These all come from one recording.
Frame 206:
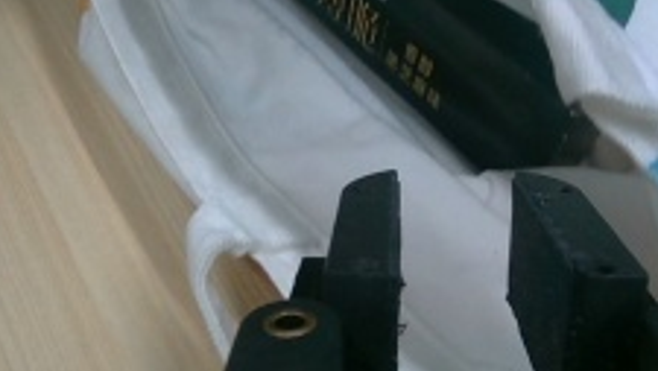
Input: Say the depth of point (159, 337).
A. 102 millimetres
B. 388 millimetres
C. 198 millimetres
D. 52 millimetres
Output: C.
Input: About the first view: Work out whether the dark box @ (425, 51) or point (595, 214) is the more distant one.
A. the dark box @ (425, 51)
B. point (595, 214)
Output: A.
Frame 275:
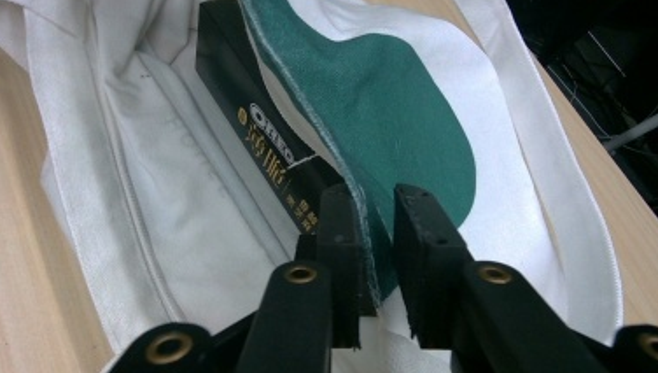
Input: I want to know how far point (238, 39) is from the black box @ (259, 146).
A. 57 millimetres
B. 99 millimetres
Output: A.
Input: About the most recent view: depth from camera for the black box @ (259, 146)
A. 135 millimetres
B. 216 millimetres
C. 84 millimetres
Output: B.
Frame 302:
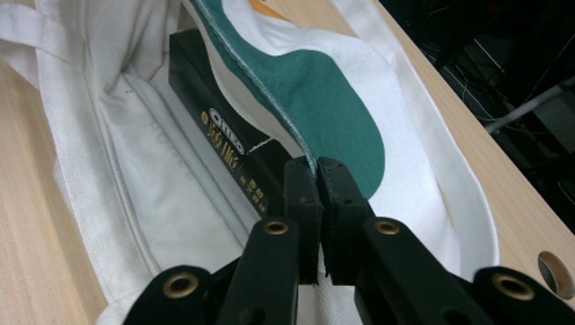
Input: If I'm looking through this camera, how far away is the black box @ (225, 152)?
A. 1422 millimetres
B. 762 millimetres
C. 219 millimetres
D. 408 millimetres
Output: C.
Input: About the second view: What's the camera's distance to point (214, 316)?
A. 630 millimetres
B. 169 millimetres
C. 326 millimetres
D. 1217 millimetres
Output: B.
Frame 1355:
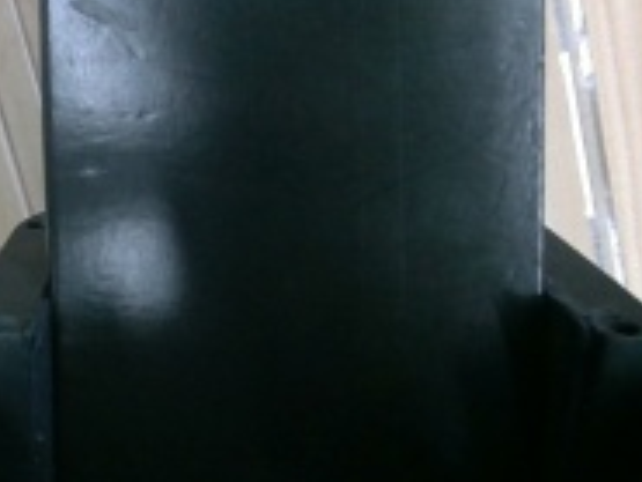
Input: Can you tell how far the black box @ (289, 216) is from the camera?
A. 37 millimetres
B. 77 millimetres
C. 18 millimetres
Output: B.
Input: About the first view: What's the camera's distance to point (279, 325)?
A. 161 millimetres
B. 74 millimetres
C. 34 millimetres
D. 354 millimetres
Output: B.
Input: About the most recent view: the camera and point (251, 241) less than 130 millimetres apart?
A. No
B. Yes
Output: B.
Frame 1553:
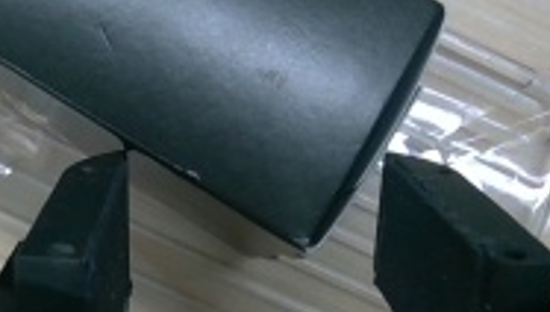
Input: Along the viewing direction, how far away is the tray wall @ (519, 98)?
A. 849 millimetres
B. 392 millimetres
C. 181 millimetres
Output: C.
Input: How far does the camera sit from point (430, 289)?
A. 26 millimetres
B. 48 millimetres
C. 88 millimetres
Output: C.
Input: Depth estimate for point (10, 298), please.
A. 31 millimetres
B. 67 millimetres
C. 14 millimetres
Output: B.
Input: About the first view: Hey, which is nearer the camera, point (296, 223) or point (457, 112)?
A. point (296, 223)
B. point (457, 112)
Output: A.
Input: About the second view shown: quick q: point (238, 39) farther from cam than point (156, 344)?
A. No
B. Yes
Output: B.
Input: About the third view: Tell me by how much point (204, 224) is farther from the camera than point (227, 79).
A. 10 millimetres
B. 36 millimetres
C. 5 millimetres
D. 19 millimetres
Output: B.
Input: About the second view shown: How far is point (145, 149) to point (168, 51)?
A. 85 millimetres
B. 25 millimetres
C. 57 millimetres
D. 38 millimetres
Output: A.
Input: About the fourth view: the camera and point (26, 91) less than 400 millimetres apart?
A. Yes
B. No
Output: A.
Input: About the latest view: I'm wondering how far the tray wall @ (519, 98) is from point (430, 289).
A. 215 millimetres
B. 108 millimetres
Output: B.
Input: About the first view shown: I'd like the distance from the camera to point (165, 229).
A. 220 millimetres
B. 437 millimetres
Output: A.
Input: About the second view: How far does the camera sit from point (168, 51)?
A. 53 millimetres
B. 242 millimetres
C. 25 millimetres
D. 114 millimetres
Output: B.
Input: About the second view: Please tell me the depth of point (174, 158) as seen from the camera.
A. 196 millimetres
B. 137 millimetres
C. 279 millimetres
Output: A.
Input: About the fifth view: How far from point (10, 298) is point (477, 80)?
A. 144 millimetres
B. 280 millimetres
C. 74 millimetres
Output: A.
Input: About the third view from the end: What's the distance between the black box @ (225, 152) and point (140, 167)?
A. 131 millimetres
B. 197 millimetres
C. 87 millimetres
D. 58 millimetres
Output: D.
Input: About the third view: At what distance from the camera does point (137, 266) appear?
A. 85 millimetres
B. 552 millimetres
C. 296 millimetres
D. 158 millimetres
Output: D.
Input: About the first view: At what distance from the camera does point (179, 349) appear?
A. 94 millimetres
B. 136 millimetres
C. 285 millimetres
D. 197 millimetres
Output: D.
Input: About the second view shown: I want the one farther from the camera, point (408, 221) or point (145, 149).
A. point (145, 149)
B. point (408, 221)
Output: A.
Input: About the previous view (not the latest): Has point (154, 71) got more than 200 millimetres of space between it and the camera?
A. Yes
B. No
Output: B.
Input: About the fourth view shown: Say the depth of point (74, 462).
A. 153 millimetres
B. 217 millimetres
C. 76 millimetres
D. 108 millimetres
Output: C.
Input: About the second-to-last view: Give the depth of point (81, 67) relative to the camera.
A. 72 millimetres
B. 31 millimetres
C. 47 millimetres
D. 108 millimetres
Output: A.
